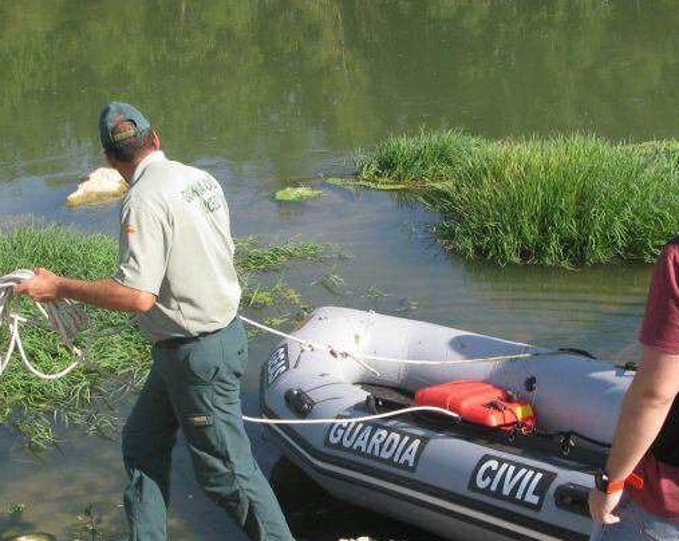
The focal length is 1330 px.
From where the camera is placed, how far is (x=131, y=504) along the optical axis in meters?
4.52

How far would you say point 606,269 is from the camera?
8187mm

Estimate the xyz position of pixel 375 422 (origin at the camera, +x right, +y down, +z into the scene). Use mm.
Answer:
(149, 627, 5475)

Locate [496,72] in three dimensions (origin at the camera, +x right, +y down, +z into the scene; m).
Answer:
(1.52, -1.92, 12.99)

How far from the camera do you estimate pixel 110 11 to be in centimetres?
1706

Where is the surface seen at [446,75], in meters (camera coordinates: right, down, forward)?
(1.05, -1.90, 13.07)

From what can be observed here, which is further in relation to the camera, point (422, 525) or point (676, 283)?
point (422, 525)

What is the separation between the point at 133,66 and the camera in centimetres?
1419

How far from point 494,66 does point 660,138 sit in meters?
3.02

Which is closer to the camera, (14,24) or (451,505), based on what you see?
(451,505)

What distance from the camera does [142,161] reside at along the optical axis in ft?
13.8

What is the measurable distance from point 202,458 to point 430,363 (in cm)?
188

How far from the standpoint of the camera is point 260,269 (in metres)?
8.52

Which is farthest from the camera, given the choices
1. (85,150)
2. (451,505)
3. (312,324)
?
(85,150)

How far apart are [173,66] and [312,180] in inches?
166

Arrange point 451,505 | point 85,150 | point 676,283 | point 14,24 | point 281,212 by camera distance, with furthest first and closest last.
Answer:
point 14,24
point 85,150
point 281,212
point 451,505
point 676,283

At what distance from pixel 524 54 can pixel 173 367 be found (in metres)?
9.97

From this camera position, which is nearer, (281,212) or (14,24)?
(281,212)

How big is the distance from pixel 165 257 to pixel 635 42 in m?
10.5

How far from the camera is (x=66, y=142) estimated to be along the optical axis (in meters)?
11.8

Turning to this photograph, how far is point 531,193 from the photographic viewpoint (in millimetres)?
8543

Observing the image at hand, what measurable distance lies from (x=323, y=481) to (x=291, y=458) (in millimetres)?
254

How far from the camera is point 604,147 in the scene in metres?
9.24
